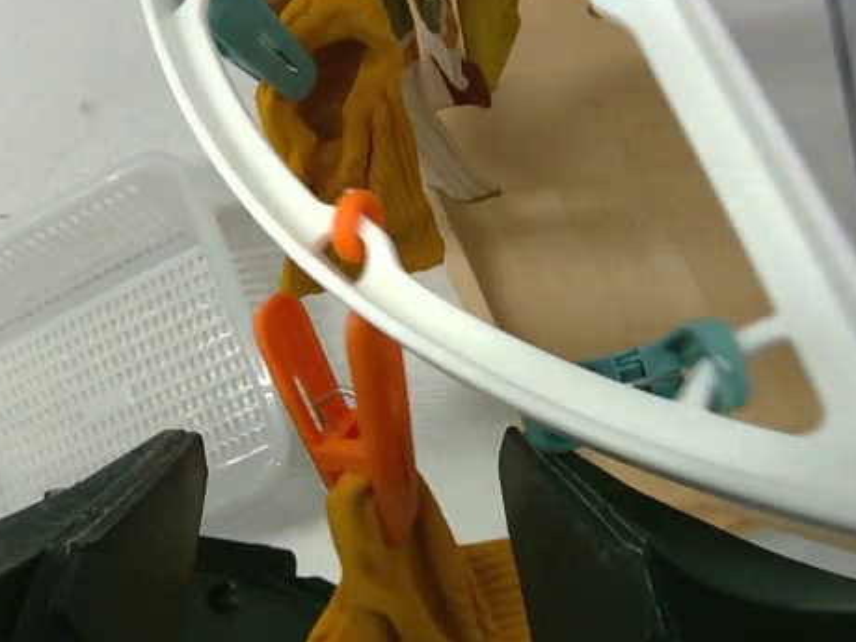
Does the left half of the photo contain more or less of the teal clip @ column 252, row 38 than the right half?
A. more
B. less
A
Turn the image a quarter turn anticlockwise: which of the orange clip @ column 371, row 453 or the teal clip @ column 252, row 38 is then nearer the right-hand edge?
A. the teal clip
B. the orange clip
B
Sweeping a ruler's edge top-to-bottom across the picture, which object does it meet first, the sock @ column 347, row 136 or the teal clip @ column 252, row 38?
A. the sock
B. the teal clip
B
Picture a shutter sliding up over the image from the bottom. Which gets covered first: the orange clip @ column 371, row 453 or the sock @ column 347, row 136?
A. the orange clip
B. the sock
A
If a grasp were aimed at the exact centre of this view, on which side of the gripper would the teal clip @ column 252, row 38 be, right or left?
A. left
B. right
A
